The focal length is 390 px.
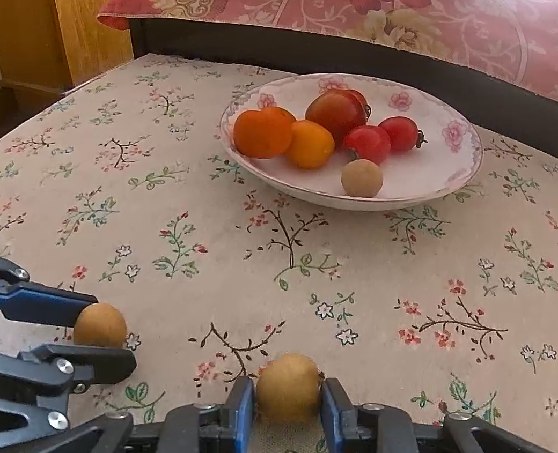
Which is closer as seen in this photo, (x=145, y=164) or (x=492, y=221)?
(x=492, y=221)

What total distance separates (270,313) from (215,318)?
0.090 ft

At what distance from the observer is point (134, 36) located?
1.621 feet

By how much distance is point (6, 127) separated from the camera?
996 mm

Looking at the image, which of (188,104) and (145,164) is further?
(188,104)

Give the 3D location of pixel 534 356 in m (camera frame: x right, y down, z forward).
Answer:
(0.132, 0.061, 0.168)

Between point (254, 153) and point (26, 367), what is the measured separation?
6.99 inches

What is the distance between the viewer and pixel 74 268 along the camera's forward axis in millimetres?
219

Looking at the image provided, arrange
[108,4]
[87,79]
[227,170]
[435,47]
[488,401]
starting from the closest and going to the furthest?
1. [488,401]
2. [227,170]
3. [435,47]
4. [108,4]
5. [87,79]

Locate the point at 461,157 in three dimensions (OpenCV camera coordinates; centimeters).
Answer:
(12.6, -5.2, 25.7)

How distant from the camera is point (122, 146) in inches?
12.55

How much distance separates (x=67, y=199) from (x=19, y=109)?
1.058 metres

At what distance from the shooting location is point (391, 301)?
0.652 feet

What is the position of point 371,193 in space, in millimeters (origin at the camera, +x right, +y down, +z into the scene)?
(55, -21, 236)

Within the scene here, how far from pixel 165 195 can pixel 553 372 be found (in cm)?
26.0

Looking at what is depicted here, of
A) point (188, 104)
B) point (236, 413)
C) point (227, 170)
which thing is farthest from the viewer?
point (188, 104)

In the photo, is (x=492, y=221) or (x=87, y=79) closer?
(x=492, y=221)

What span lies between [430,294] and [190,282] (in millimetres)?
128

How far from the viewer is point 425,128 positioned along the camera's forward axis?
0.301 metres

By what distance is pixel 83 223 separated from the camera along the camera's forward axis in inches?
9.80

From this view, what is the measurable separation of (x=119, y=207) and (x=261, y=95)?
0.141 meters

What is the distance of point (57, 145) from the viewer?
330 mm

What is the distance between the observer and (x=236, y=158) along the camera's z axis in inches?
9.28
